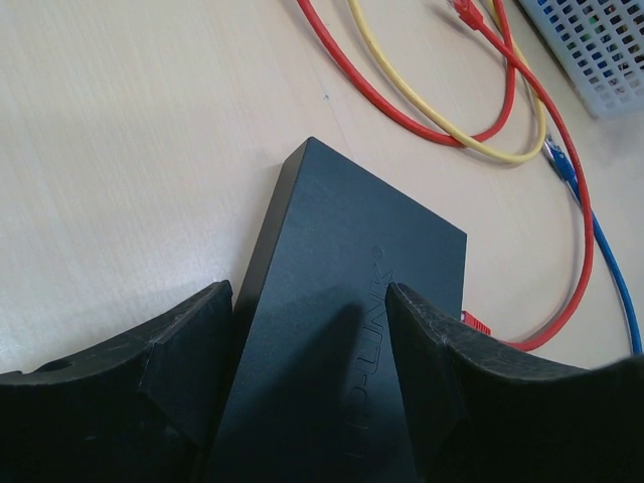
Which is nearer to us in this shot, point <351, 220> or point <507, 317>?
Options: point <507, 317> | point <351, 220>
point <351, 220>
Is point <497, 188> nearer than 13 centimeters to the camera or not?
Options: Yes | No
No
Estimate how far from the lens point <386, 88> is.
Options: 24.0 centimeters | 112.6 centimeters | 52.0 centimeters
24.0 centimeters
How far does point <449, 407> lie from the point of view of this shot?
Options: 0.8 centimeters | 3.6 centimeters | 8.0 centimeters | 1.7 centimeters
8.0 centimeters
How far is point <217, 57> to point <449, 407>?
Options: 30.0 centimeters | 9.9 centimeters | 17.3 centimeters | 5.7 centimeters
17.3 centimeters
